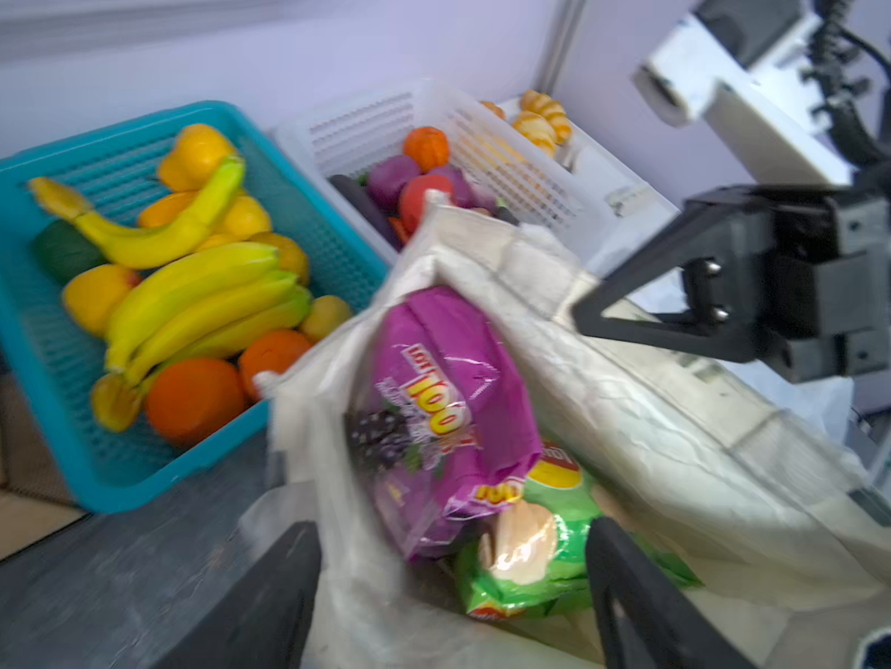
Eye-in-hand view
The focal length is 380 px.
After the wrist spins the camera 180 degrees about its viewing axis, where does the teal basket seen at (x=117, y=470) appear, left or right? Right.
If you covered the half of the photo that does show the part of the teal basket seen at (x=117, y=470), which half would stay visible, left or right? Right.
